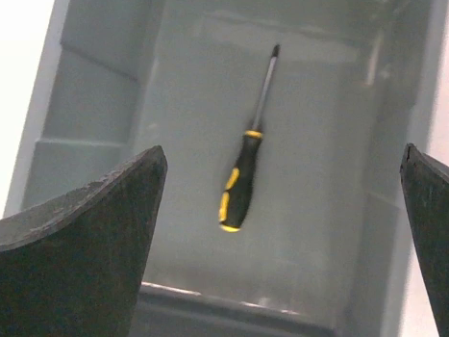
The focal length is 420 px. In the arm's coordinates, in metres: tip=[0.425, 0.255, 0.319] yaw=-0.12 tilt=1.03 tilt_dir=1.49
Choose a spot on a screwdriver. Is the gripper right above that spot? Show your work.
Screwdriver: pixel (236, 195)
Going straight down, the gripper lands at: (299, 163)
Error right in the picture ≈ -0.064 m
Error up in the picture ≈ -0.033 m
Picture right, in the arm's axes = (cos(yaw), sin(yaw)) = (cos(-0.12), sin(-0.12)) = (0.993, -0.120)
Picture up, in the arm's axes = (-sin(yaw), cos(yaw)) = (0.120, 0.993)
Move = error right × picture right + error up × picture up = -0.064 × (0.993, -0.120) + (-0.033) × (0.120, 0.993) = (-0.068, -0.025) m
New position = tip + move = (0.425, 0.255) + (-0.068, -0.025) = (0.357, 0.230) m
Distance to move = √((-0.068)² + (-0.025)²) = 0.072 m
Lined up (within 0.02 m)? 0.072 ≥ 0.02, so no
